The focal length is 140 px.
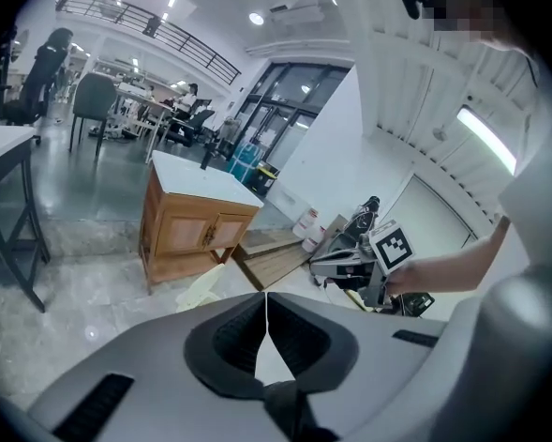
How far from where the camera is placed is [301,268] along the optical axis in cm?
212.9

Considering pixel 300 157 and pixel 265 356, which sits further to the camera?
pixel 300 157

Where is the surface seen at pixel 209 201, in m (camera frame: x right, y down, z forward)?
(-0.294, -0.089, 0.587)

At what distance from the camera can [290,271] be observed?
5.683 feet

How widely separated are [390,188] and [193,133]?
11.017 feet

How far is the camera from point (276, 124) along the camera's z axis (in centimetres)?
390.9

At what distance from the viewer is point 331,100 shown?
9.066 ft

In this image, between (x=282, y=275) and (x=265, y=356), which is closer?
(x=265, y=356)

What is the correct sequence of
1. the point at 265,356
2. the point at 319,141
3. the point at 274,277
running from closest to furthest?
the point at 265,356 → the point at 274,277 → the point at 319,141

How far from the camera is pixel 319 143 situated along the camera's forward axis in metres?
2.944

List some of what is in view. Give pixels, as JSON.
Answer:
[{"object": "bin", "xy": [201, 286]}]

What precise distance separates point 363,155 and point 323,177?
0.935 m

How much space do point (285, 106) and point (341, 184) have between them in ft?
10.192

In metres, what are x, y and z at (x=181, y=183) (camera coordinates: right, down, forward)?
(-0.388, -0.158, 0.505)

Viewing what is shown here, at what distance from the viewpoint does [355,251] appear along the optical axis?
0.886 ft

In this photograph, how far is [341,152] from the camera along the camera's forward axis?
2.718m

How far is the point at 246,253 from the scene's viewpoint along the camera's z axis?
1360 millimetres

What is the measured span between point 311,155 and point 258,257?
2.602 metres
